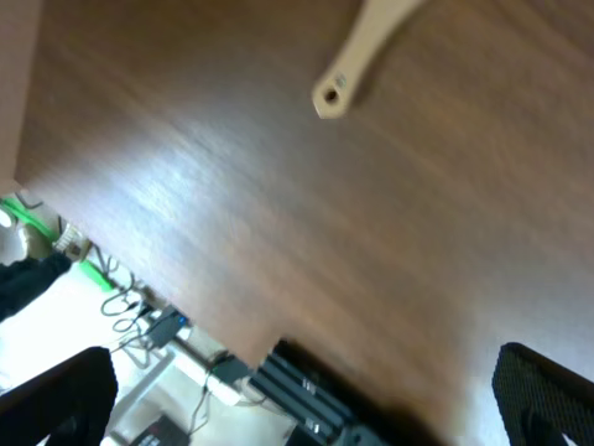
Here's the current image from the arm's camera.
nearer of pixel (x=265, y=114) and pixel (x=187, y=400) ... Pixel (x=265, y=114).
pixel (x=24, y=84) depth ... 16 inches.
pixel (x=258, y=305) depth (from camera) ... 16 inches.
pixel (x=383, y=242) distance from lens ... 13 inches.
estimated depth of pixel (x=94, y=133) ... 16 inches.
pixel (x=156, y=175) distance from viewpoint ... 15 inches.
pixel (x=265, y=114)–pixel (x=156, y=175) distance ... 5 inches.
